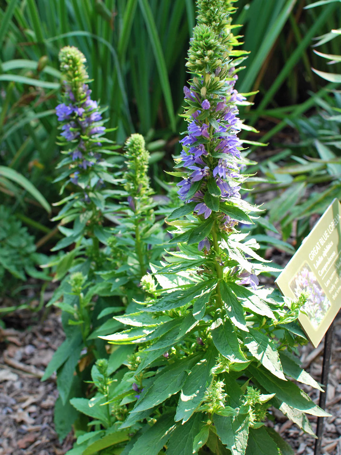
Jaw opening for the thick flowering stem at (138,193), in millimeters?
27 millimeters

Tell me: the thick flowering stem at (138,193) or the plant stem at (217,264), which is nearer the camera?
The plant stem

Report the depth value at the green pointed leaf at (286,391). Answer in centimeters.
60.2 centimeters

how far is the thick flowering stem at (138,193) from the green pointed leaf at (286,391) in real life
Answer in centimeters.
27.8 centimeters

